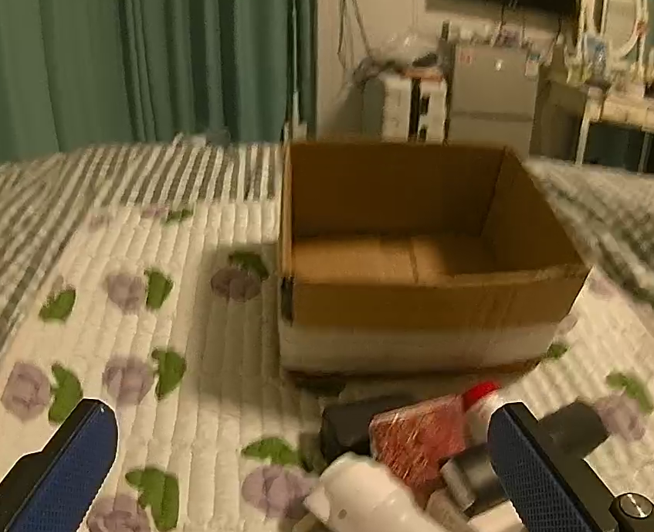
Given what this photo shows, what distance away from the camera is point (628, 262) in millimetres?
441

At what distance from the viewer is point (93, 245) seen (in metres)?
0.428

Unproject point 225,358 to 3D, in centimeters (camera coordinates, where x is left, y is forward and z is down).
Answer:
(7.8, 35.7, 7.1)

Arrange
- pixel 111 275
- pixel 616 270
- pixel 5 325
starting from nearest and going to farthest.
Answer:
pixel 5 325 → pixel 111 275 → pixel 616 270

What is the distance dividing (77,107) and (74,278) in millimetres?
1509

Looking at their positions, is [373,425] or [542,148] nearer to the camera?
[373,425]

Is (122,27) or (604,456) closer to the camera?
(604,456)

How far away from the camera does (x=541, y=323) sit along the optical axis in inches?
12.78

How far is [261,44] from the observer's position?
210.4cm

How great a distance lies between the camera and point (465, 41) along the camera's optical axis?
1775 millimetres

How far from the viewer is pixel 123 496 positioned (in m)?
0.239

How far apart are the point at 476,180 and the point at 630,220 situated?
215 mm

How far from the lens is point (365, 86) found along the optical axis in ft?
6.641

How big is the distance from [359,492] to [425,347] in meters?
0.126

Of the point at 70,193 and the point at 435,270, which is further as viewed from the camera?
the point at 70,193

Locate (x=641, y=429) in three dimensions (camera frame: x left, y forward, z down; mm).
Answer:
(-248, 296, 125)

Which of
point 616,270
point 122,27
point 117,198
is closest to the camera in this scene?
point 616,270

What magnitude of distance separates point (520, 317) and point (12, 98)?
1416mm

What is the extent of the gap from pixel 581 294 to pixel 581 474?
396 millimetres

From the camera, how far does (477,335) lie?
0.323 m

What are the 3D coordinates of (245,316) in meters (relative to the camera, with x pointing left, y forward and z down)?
(0.069, 0.398, 0.043)

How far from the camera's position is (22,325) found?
0.301 meters

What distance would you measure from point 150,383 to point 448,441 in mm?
213
